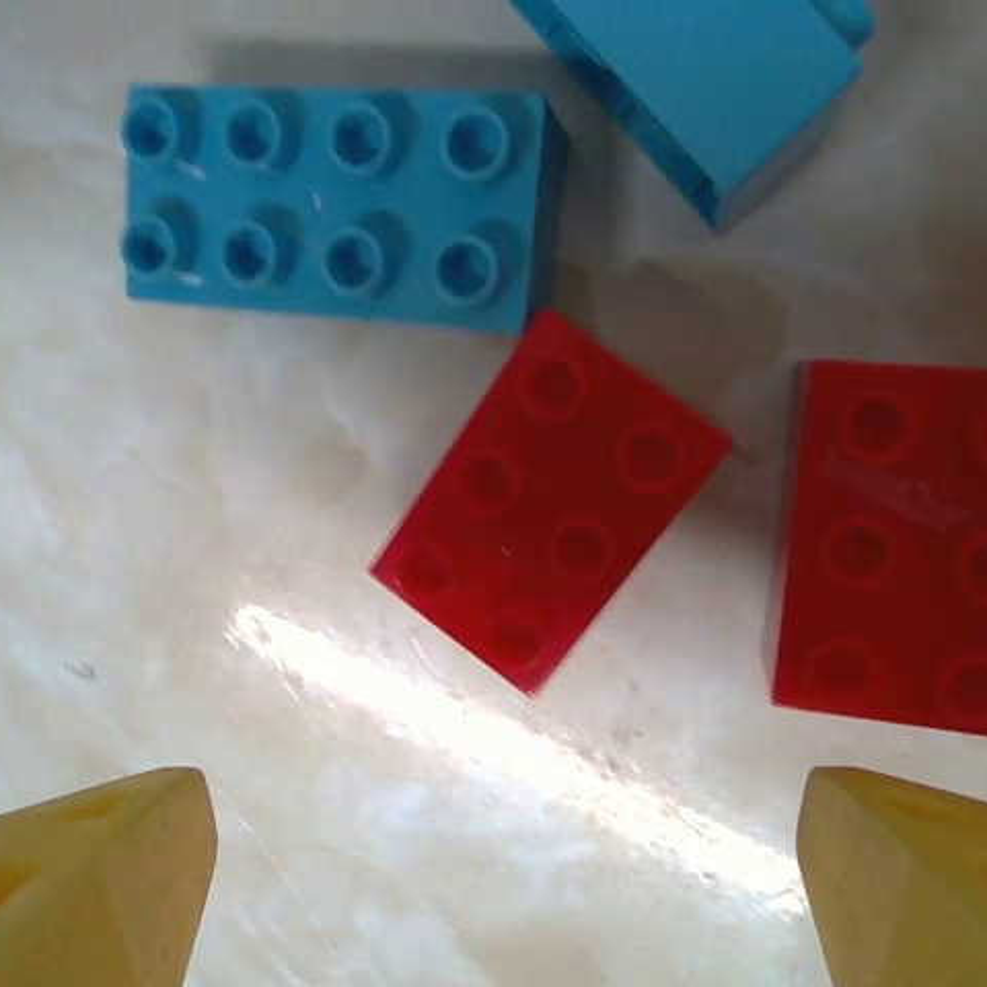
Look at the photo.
Input: In this wrist camera shot, should the blue lego at (340, 204) be moved to the right or to the left to line up with the gripper?
(A) left
(B) right
Output: B
Input: Determine if the blue lego at (340, 204) sits right or left of the red lego at (576, 457) in the picture.
(A) left
(B) right
Output: A
Input: Looking at this image, if the gripper moves 50 millimeters forward, will the fingertips travel beyond the red lego at (576, 457)?
(A) Yes
(B) No
Output: A
Input: Which vertical direction in the image leads the gripper away from the red lego at (576, 457)?
(A) down
(B) up
Output: A
